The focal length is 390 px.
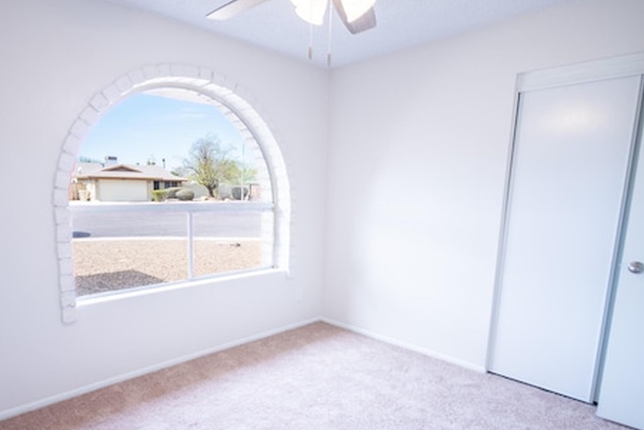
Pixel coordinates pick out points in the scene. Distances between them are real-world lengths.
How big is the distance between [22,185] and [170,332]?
1.37 m

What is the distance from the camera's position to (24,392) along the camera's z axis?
2.03 meters

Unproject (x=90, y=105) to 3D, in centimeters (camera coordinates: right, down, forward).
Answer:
(-140, -66, 228)

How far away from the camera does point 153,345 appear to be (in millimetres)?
2636

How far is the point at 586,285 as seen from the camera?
8.77 ft

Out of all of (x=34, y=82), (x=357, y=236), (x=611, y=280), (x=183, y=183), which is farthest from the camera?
(x=357, y=236)

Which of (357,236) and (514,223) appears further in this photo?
(357,236)

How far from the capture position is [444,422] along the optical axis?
2.32 meters

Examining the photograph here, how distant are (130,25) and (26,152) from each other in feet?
3.39

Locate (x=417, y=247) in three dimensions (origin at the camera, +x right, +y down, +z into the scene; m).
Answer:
(0.76, 0.29, 3.34)

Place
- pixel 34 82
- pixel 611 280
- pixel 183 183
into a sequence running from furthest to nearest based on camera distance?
1. pixel 183 183
2. pixel 611 280
3. pixel 34 82

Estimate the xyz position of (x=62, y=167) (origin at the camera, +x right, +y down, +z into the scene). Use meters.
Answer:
(-1.52, -0.27, 2.16)

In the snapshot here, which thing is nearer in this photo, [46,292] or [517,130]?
[46,292]

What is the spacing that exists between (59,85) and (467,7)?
2.47 meters

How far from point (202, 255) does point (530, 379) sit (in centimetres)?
262

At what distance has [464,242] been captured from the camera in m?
3.10

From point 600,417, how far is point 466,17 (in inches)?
103

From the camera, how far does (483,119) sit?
302 centimetres

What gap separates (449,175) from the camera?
317 centimetres

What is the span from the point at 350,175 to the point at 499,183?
1269mm

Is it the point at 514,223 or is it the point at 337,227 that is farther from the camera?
the point at 337,227

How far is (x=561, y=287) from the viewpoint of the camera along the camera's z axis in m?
2.76

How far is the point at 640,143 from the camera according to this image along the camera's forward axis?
252 centimetres
